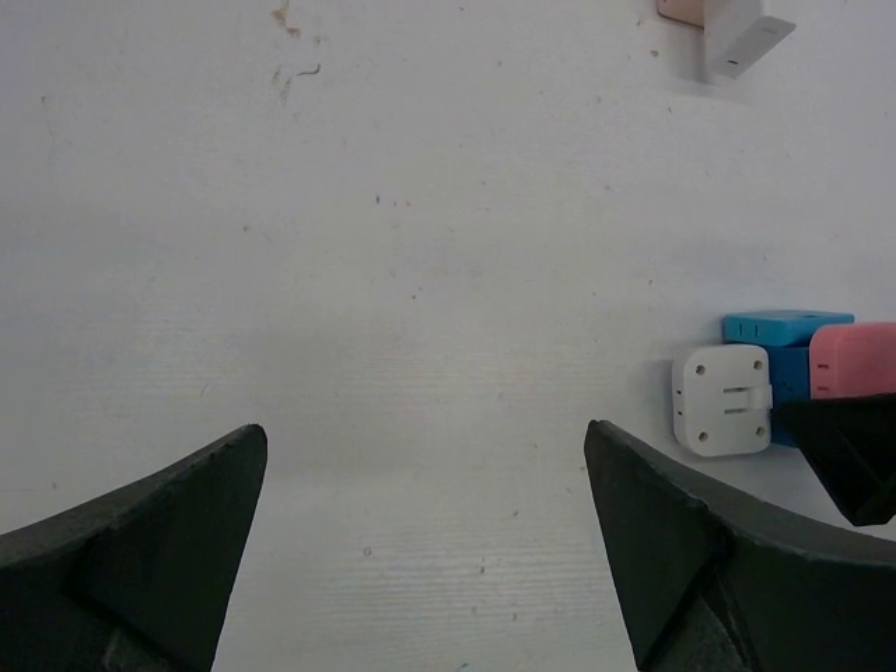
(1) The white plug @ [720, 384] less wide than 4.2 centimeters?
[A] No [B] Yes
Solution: [A]
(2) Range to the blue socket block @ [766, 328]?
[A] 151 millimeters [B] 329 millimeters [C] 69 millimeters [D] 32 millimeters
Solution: [B]
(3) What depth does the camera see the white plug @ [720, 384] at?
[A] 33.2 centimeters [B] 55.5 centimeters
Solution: [A]
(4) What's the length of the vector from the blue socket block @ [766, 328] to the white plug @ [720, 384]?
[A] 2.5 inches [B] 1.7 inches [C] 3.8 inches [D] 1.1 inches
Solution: [B]
